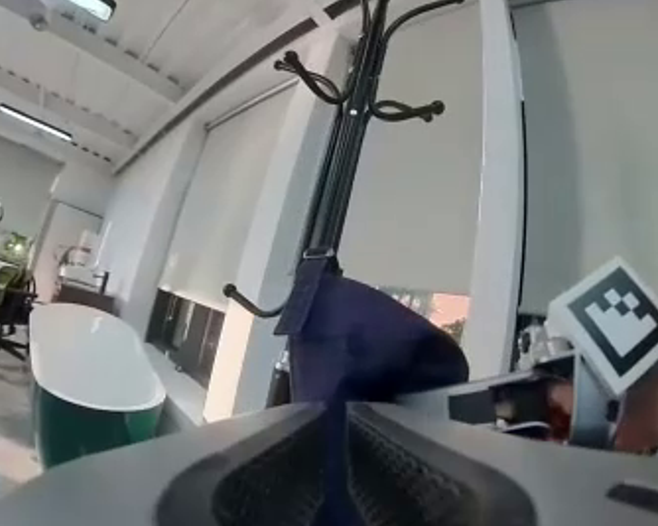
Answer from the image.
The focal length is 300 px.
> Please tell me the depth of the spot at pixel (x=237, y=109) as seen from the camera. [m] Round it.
2.4 m
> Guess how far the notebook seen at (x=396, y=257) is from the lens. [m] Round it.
no notebook in this image
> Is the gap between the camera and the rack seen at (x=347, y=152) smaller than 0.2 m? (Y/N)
N
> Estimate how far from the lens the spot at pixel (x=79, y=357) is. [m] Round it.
1.2 m
